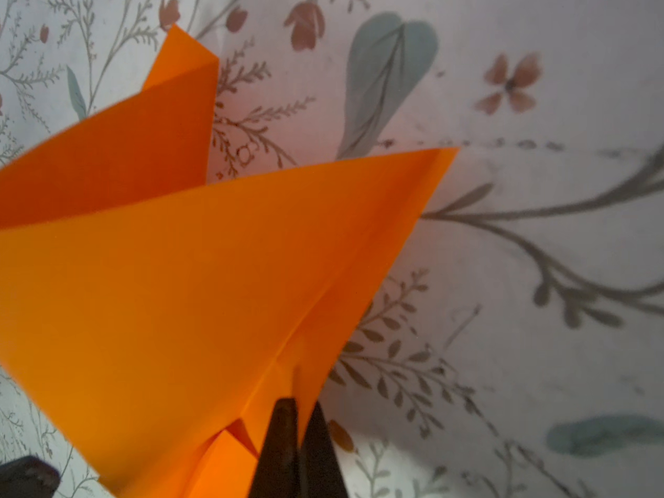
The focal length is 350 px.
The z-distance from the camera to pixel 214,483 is 5.2 inches.
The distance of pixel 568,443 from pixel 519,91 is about 2.6 inches.
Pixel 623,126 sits 2.4 inches from the camera.
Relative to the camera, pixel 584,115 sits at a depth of 2.5 inches.
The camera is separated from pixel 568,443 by 3.0 inches.
